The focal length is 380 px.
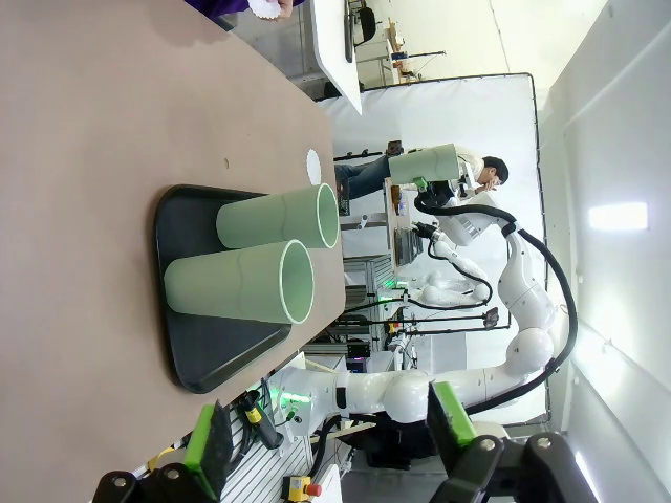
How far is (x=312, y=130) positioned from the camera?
1017 millimetres

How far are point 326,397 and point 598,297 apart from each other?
3.163 m

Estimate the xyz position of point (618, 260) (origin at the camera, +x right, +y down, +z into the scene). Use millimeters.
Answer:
(2405, 8, 2540)

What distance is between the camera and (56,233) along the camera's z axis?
0.270 meters

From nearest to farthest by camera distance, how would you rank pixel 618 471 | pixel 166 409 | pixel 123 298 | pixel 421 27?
1. pixel 123 298
2. pixel 166 409
3. pixel 618 471
4. pixel 421 27

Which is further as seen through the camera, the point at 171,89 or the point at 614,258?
the point at 614,258

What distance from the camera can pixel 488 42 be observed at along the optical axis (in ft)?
10.706

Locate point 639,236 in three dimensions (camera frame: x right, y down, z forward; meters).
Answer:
(2.364, -0.178, 2.225)

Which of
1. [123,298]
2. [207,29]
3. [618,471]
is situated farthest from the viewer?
[618,471]

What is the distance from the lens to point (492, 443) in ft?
0.310

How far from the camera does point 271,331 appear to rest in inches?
27.04

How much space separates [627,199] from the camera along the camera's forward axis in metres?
2.349

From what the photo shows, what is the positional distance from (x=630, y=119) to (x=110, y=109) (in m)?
3.264

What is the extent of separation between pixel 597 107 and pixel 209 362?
361.0 centimetres

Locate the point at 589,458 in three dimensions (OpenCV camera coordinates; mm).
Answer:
(2518, 1930, 2707)

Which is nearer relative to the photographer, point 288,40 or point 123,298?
point 123,298

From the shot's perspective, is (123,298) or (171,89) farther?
(171,89)

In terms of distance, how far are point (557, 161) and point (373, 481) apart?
3643 millimetres

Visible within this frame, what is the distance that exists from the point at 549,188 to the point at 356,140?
6.891 ft

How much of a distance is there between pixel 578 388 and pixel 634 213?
1925 millimetres

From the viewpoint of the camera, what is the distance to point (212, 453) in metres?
0.104

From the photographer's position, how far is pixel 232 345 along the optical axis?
1.849 ft

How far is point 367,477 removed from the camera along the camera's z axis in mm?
3096
